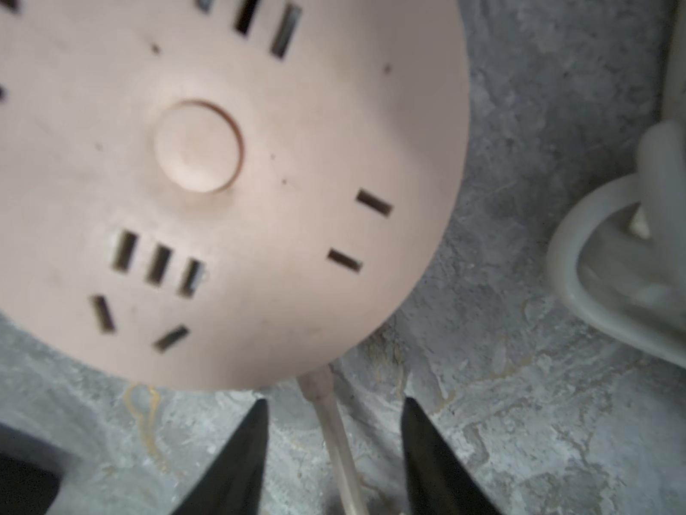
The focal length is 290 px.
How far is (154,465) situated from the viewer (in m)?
0.109

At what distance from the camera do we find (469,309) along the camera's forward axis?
0.109 metres

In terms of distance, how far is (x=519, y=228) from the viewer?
0.330 feet

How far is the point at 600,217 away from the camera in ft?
0.265

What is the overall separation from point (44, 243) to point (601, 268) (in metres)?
0.138

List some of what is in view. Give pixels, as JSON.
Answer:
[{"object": "pink cord", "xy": [331, 423]}]

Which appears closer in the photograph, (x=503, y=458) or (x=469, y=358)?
(x=469, y=358)

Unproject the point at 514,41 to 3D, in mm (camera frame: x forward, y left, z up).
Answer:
(82, -49, 57)

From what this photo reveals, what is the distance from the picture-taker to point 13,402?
0.093m

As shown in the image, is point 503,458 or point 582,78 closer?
point 582,78

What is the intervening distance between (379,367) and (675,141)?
0.335 feet

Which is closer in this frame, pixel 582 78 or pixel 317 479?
pixel 582 78

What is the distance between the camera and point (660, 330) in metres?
0.091

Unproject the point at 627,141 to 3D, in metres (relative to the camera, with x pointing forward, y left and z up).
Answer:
(0.096, -0.094, 0.036)

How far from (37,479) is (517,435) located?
189 millimetres

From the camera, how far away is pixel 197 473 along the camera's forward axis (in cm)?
11.3

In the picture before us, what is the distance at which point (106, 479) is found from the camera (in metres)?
0.108
